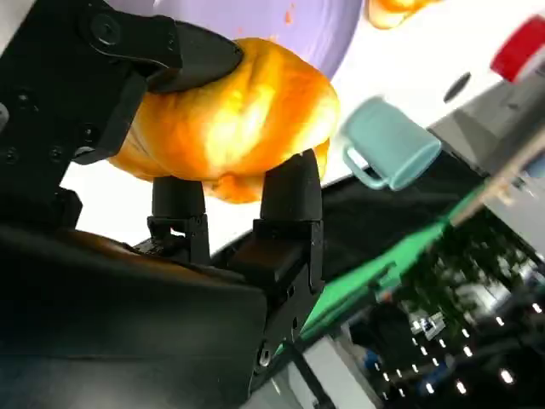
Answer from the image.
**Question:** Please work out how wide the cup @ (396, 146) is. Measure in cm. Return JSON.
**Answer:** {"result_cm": 12.2}

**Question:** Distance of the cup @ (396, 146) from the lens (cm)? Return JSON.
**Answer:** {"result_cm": 38.8}

